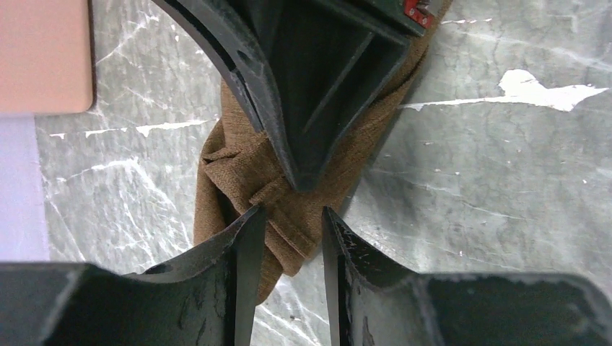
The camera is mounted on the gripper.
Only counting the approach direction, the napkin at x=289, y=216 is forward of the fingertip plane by 0.4 inches.
